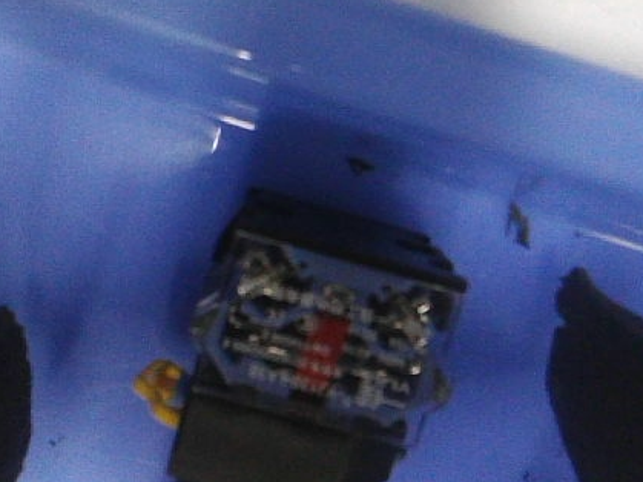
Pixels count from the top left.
distance camera the spot at (301, 137)
12.6 cm.
How far away does the spot at (382, 180) sit from the point where this was shot?
12.9 cm.
How far from the spot at (140, 356) is the spot at (301, 137)?
5.0 cm.
Need to know the nearer one: the spot at (140, 356) or the spot at (321, 436).
The spot at (321, 436).
